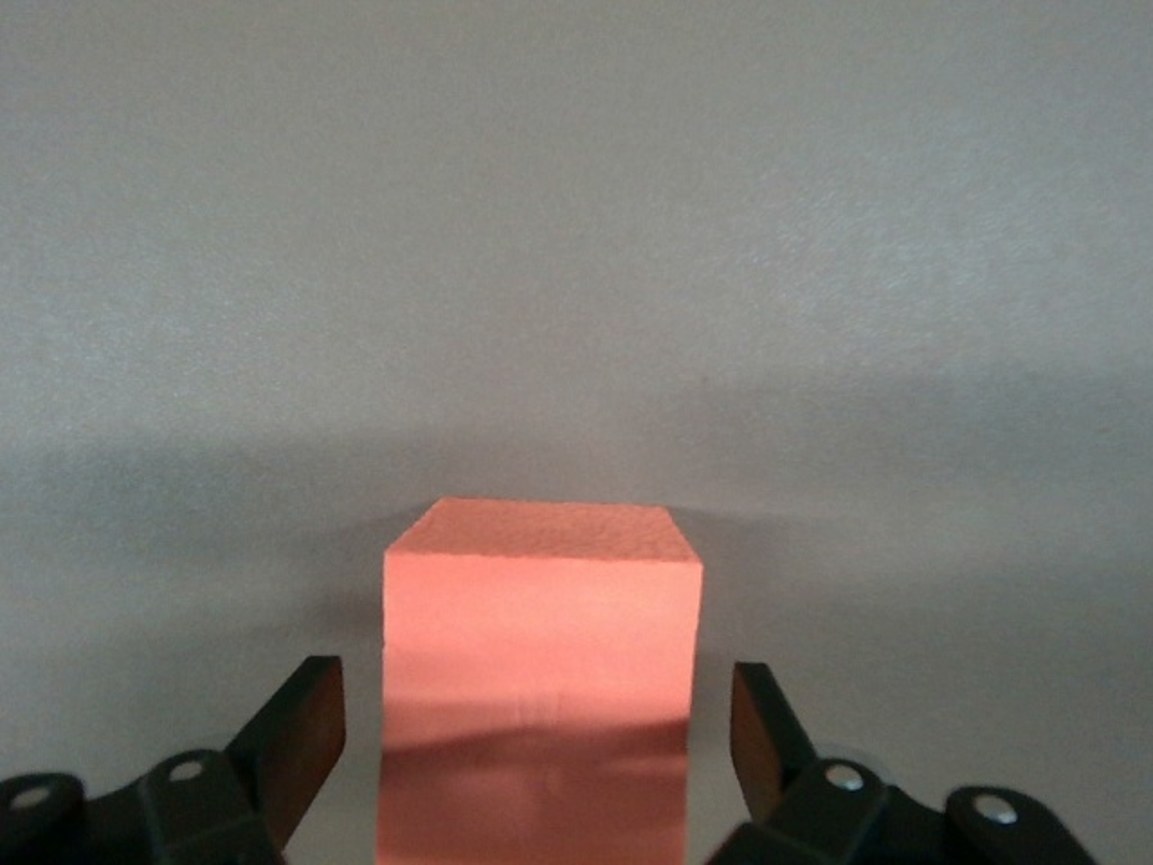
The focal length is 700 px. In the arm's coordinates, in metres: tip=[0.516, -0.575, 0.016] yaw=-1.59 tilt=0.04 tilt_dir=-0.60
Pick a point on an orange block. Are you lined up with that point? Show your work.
Orange block: at (543, 620)
Spot straight below the gripper: (538, 704)
Offset right in the picture ≈ 0.002 m
Offset up in the picture ≈ 0.032 m
Picture right, in the arm's axes = (cos(yaw), sin(yaw)) = (cos(-1.59), sin(-1.59)) = (-0.019, -1.000)
Picture up, in the arm's axes = (-sin(yaw), cos(yaw)) = (1.000, -0.019)
Move = offset right × picture right + offset up × picture up = 0.002 × (-0.019, -1.000) + 0.032 × (1.000, -0.019) = (0.032, -0.003) m
Target = tip + move = (0.516, -0.575) + (0.032, -0.003) = (0.548, -0.578) m
Distance to move = √(0.032² + (-0.003)²) = 0.032 m
Lined up (within 0.02 m)? 0.032 ≥ 0.02, so no
